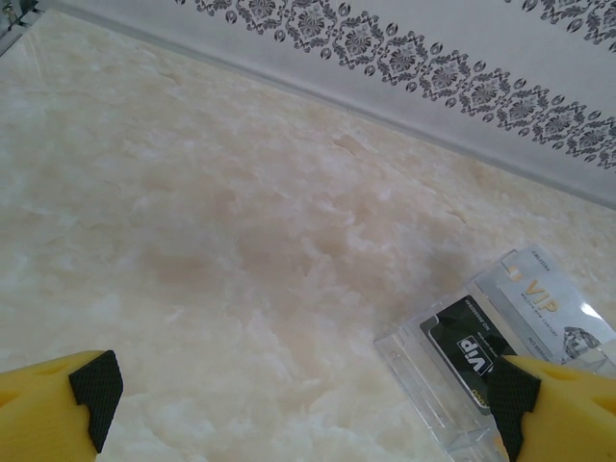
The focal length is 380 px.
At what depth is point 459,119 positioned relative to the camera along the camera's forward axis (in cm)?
51.8

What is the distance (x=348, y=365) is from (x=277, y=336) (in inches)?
2.54

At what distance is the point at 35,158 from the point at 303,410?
305 mm

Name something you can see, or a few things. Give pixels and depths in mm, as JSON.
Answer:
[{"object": "black credit card", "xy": [467, 351], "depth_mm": 315}]

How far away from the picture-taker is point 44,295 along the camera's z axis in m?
0.27

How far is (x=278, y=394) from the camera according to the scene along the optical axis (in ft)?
0.93

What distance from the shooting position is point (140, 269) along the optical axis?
0.984 feet

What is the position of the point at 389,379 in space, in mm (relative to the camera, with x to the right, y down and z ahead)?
(74, 123, 319)

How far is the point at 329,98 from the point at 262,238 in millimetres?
244

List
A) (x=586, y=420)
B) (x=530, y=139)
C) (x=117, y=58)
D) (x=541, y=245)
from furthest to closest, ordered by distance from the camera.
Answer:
1. (x=530, y=139)
2. (x=541, y=245)
3. (x=117, y=58)
4. (x=586, y=420)

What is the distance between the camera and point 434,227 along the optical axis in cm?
43.0

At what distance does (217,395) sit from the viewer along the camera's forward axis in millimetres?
271

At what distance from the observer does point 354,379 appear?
0.31m

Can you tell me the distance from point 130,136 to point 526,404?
37.7 centimetres

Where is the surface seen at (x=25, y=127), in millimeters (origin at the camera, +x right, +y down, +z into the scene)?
(-245, -95, 332)

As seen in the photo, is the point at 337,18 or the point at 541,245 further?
the point at 541,245

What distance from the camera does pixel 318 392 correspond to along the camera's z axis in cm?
29.5

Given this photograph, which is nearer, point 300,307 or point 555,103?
point 300,307
